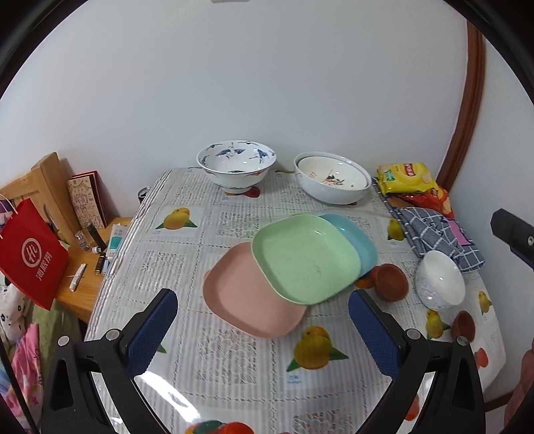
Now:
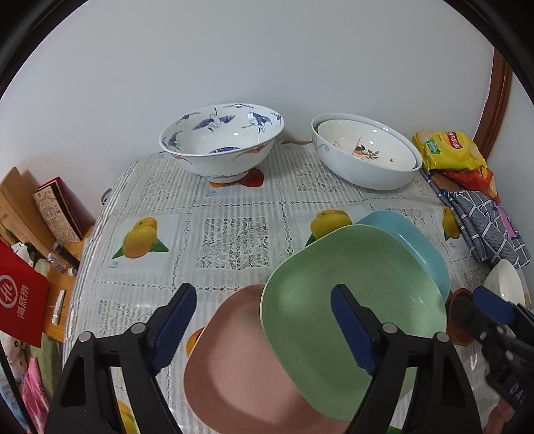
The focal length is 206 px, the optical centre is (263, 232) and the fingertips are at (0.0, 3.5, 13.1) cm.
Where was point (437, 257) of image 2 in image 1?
[368, 243]
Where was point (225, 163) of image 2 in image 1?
[236, 180]
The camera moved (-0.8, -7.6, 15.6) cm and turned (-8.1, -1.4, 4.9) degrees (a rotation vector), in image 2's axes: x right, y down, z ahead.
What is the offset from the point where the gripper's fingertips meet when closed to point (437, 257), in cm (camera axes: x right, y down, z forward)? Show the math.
In image 1: (368, 243)
Lens distortion: too large to triangulate
Depth ≈ 18.5 cm
Right of the camera ≈ 21.4 cm
Down from the camera ≈ 3.1 cm
From the fingertips = (right, down, depth) - fingertips = (21.4, 3.1, 18.5) - (0.0, 3.5, 13.1) = (21.4, -0.4, 5.4) cm
Between the fingers? no
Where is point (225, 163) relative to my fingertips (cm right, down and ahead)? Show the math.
In image 1: (236, 180)
Lens distortion: too large to triangulate
Depth ≈ 22.8 cm
Right of the camera ≈ -4.5 cm
Down from the camera ≈ -8.1 cm
From the fingertips = (right, down, depth) - fingertips = (-4.5, -8.1, 22.8) - (0.0, 3.5, 13.1) = (-4.5, -11.6, 9.7) cm
Between the fingers? no
